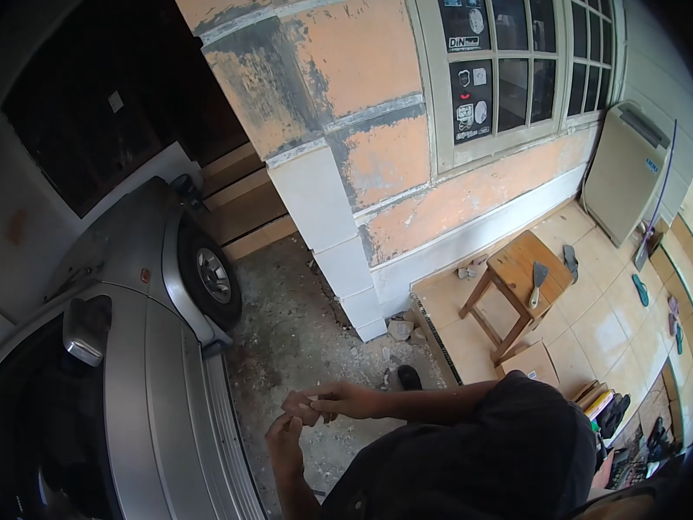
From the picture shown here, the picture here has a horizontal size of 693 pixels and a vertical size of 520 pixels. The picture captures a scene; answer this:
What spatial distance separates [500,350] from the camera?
100.4 cm

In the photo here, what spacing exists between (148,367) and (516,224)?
1970 millimetres

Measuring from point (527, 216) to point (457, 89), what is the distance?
1069mm

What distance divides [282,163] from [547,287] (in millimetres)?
957

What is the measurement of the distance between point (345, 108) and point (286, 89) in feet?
0.622

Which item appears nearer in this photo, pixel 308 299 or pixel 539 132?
pixel 539 132

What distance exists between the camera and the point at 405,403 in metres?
0.393

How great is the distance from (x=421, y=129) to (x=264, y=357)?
5.270ft

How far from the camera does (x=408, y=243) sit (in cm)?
109.8

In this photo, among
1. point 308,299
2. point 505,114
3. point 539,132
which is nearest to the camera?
point 539,132

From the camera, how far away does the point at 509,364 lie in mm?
993

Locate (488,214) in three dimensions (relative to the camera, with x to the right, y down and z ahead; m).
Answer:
(0.712, -0.226, 1.172)

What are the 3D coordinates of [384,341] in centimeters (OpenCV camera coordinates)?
(23.4, 49.5, 155.3)

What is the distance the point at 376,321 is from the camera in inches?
54.05

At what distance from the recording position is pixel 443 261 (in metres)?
1.318

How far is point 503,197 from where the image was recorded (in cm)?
111.5

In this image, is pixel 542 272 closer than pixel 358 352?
Yes

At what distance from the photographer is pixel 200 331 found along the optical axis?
1241 millimetres

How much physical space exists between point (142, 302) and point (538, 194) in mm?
2114

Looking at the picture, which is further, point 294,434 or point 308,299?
point 308,299

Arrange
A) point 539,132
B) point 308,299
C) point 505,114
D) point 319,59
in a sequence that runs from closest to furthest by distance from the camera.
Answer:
1. point 319,59
2. point 539,132
3. point 505,114
4. point 308,299

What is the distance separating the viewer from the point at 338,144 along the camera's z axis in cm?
66.8

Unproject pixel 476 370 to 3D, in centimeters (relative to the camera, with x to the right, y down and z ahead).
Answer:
(64.0, 53.0, 110.1)
